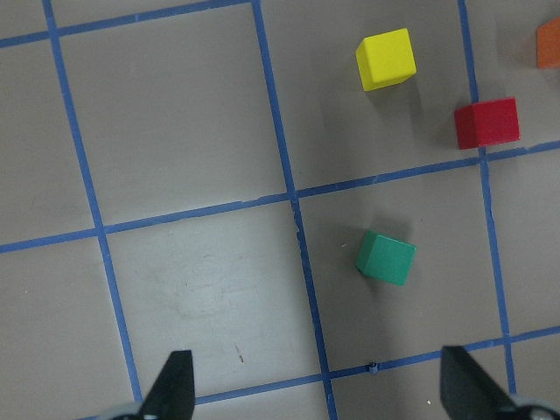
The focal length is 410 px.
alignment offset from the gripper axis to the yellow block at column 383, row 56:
96 mm to the right, 194 mm up
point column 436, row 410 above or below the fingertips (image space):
below
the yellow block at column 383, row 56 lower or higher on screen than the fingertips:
higher
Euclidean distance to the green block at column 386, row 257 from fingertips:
319 mm
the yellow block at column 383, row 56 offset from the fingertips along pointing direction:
307 mm
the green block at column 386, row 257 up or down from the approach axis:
down
